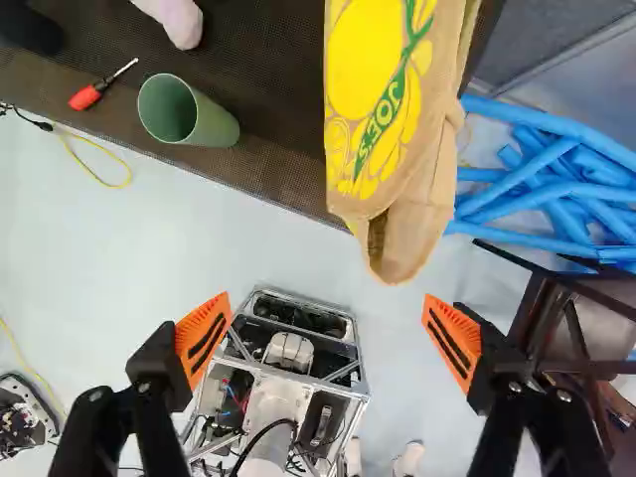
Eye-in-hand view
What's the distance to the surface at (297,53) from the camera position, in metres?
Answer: 0.438 m.
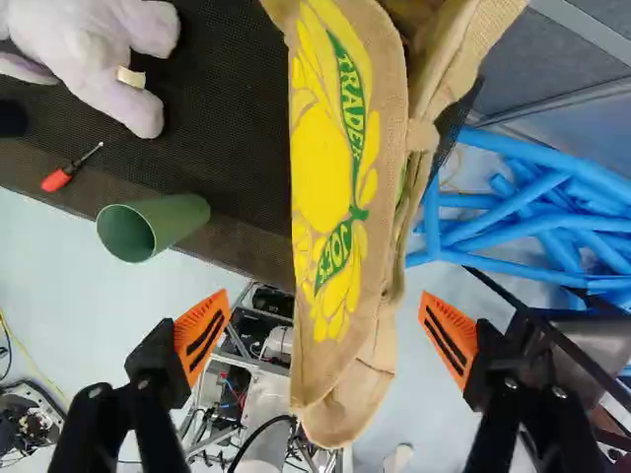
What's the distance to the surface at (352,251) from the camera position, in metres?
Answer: 0.255 m.
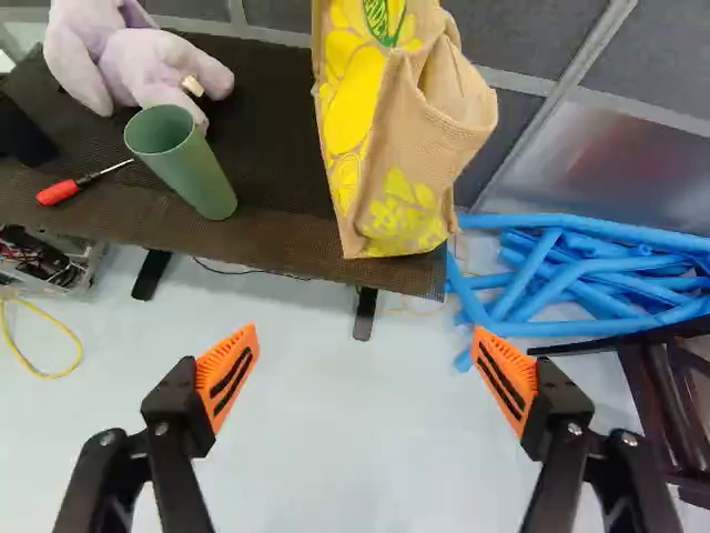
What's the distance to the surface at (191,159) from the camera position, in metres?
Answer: 0.351 m.
